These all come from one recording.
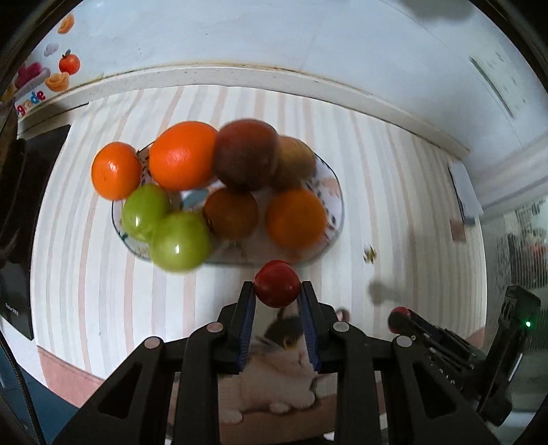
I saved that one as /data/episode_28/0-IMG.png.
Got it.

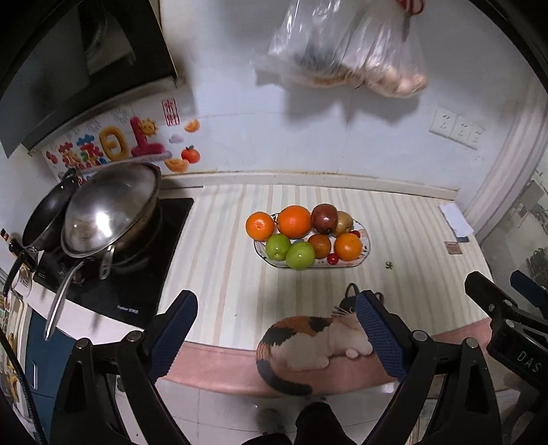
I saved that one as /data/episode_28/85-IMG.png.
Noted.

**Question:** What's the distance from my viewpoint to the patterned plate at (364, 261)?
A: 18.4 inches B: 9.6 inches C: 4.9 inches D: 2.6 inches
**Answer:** A

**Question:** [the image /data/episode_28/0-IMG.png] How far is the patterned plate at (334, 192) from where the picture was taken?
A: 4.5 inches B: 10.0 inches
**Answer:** B

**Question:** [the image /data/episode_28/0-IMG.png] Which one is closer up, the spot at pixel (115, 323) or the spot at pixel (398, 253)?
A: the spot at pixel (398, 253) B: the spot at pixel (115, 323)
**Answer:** B

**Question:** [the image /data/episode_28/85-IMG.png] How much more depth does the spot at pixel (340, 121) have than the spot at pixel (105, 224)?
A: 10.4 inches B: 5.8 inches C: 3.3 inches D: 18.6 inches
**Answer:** B

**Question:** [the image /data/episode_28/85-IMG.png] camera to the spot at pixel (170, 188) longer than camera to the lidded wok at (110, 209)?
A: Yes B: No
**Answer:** A

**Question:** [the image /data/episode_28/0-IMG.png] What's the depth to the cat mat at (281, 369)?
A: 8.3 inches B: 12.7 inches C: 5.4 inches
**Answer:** A

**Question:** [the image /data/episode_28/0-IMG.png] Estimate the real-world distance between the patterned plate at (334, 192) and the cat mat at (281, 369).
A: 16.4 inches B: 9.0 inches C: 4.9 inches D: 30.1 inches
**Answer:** B

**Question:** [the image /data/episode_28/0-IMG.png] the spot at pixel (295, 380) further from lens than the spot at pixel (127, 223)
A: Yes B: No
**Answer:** A

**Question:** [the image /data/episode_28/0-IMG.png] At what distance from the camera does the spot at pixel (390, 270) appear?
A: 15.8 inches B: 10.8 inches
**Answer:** B

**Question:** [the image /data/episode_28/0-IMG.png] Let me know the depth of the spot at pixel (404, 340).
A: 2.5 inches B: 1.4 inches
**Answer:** A

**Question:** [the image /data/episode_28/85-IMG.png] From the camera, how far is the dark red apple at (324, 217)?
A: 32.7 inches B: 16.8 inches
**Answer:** B

